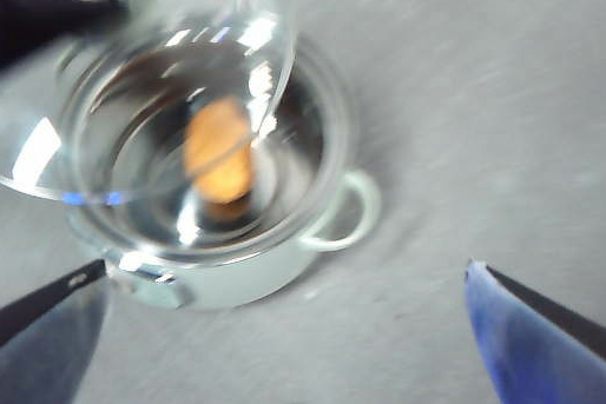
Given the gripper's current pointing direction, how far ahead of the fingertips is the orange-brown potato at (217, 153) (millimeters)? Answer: About 317 mm.
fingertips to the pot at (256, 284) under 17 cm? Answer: Nope.
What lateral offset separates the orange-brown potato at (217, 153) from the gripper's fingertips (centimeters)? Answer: Left by 6.1 cm.
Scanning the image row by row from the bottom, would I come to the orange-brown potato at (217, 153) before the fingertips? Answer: Nope.
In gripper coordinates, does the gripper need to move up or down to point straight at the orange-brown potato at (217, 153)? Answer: Down.
